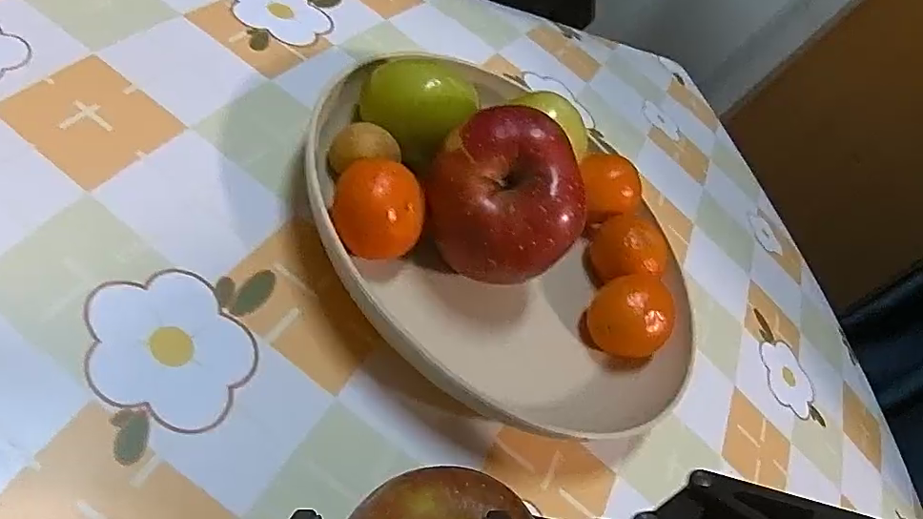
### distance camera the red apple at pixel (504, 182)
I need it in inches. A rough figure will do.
10 in

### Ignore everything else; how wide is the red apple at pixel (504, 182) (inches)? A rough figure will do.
2 in

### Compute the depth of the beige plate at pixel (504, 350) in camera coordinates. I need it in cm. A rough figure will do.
28 cm

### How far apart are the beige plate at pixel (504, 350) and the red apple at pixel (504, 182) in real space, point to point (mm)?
67 mm

